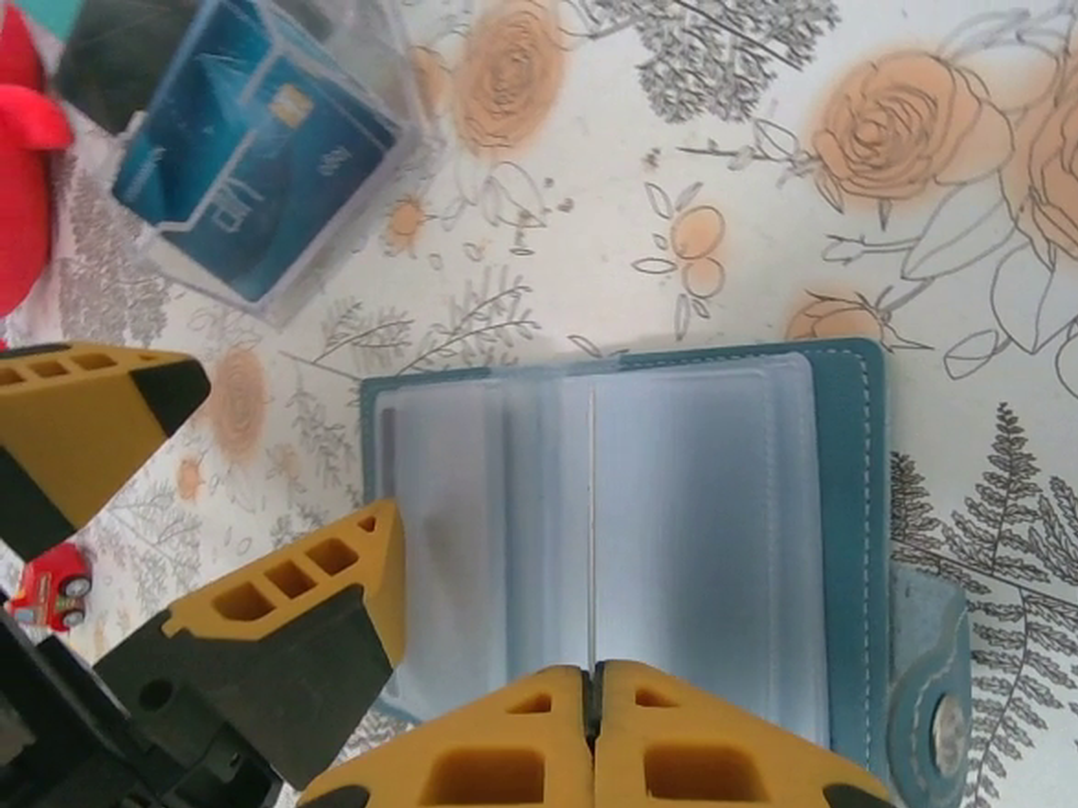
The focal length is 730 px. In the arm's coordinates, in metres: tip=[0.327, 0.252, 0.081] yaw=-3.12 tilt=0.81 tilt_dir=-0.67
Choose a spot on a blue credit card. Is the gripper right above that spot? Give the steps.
Blue credit card: at (259, 138)
Where the gripper would land: (786, 620)
Error right in the picture ≈ -0.145 m
Error up in the picture ≈ 0.125 m
Picture right, in the arm's axes = (cos(yaw), sin(yaw)) = (cos(-3.12), sin(-3.12)) = (-1.000, -0.022)
Picture up, in the arm's axes = (-sin(yaw), cos(yaw)) = (0.022, -1.000)
Move = error right × picture right + error up × picture up = -0.145 × (-1.000, -0.022) + 0.125 × (0.022, -1.000) = (0.148, -0.122) m
Target = tip + move = (0.327, 0.252) + (0.148, -0.122) = (0.475, 0.130) m
Distance to move = √(0.148² + (-0.122)²) = 0.192 m
Lined up (within 0.02 m)? 0.192 ≥ 0.02, so no
